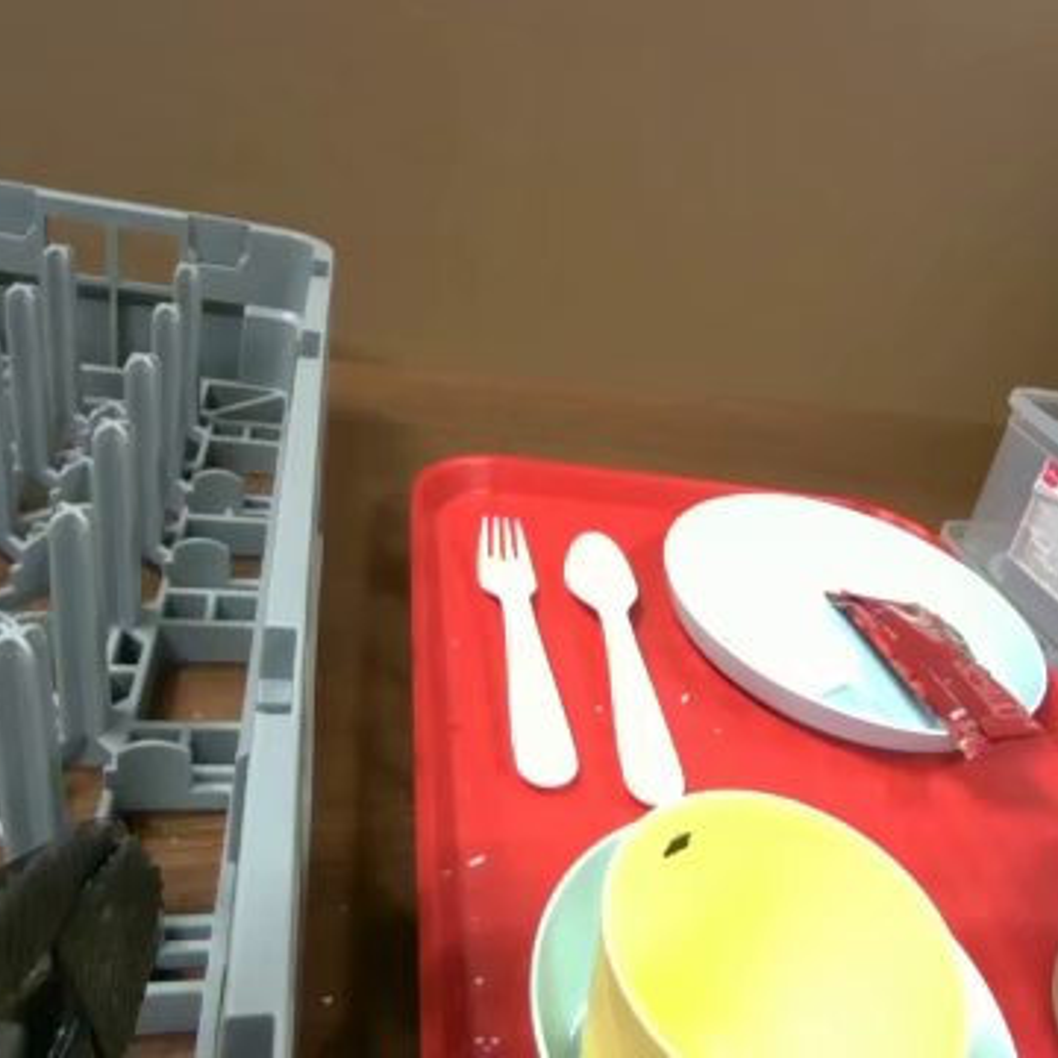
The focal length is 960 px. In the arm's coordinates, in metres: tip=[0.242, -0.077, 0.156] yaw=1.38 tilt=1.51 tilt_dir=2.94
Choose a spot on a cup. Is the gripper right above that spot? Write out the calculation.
Cup: at (789, 941)
Spot straight below the gripper: below the picture
Offset right in the picture ≈ 0.067 m
Offset up in the picture ≈ 0.076 m
Picture right, in the arm's axes = (cos(yaw), sin(yaw)) = (cos(1.38), sin(1.38)) = (0.190, 0.982)
Picture up, in the arm's axes = (-sin(yaw), cos(yaw)) = (-0.982, 0.190)
Move = offset right × picture right + offset up × picture up = 0.067 × (0.190, 0.982) + 0.076 × (-0.982, 0.190) = (-0.062, 0.080) m
Target = tip + move = (0.242, -0.077) + (-0.062, 0.080) = (0.180, 0.003) m
Distance to move = √((-0.062)² + 0.080²) = 0.101 m
Lined up (within 0.02 m)? 0.101 ≥ 0.02, so no
